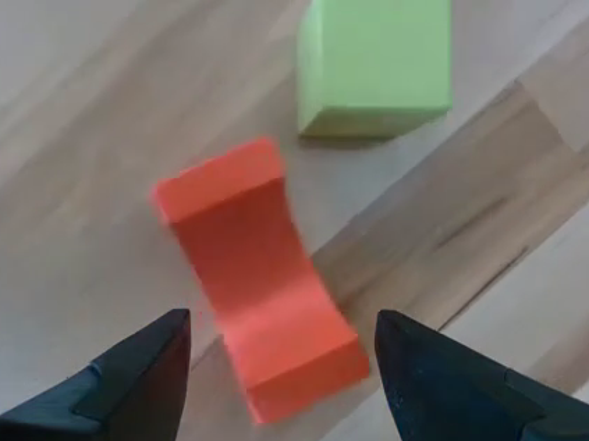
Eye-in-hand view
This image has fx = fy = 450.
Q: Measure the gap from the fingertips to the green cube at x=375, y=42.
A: about 7.0 centimeters
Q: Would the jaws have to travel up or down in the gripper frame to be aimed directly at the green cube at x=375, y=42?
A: up
